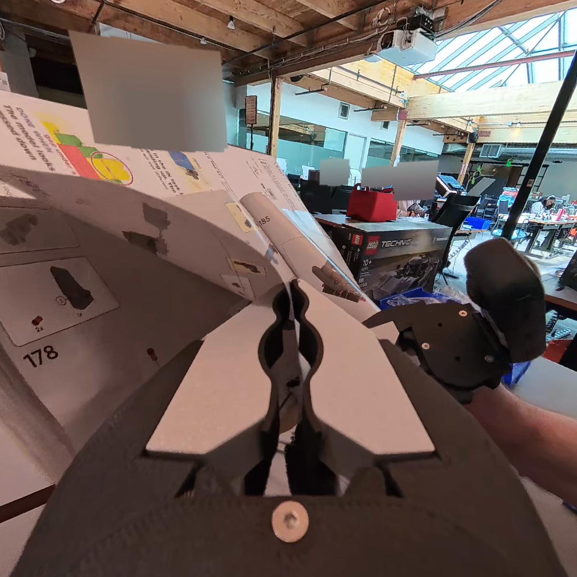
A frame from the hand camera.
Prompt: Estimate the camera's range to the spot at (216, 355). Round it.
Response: Approx. 9 cm.

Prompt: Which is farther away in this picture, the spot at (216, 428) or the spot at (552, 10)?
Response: The spot at (552, 10).

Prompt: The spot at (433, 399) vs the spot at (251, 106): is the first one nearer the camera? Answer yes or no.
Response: Yes.

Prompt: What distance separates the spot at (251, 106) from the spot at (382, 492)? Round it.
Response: Approx. 499 cm.

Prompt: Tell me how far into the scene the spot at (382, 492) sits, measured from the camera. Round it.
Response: Approx. 5 cm.

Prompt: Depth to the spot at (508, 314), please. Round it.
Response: Approx. 17 cm.

